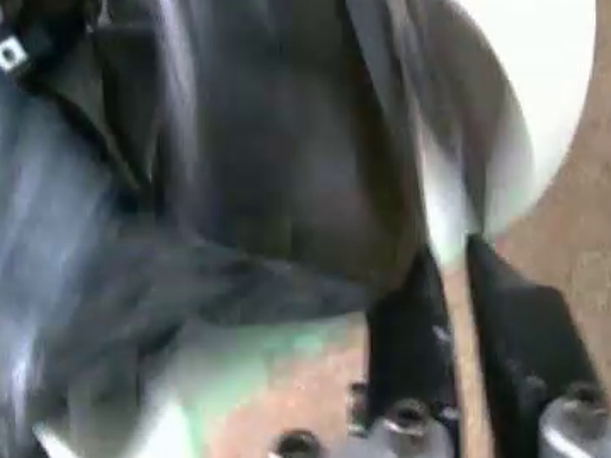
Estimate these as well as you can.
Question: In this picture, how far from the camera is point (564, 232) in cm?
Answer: In this image, the depth of point (564, 232) is roughly 42.7 centimetres.

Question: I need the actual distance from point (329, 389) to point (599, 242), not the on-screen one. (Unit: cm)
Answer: From point (329, 389) to point (599, 242) it is 29.2 centimetres.

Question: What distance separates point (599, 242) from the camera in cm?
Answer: The distance from the camera to point (599, 242) is 40.5 centimetres.

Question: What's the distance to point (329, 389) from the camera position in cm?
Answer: The depth of point (329, 389) is 57.5 centimetres.

